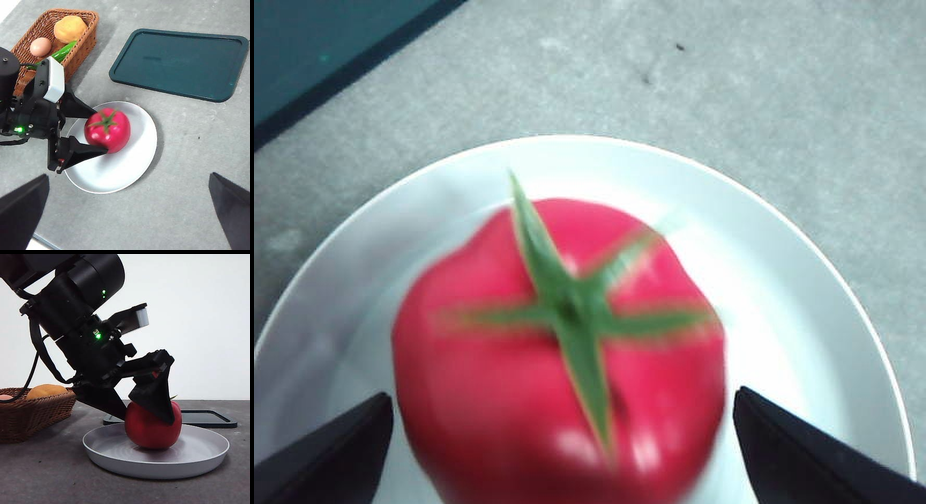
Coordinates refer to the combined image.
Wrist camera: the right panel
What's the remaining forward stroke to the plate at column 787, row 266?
6.3 cm

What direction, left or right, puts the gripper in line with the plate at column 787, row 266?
Right

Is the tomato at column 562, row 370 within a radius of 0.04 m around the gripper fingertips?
Yes

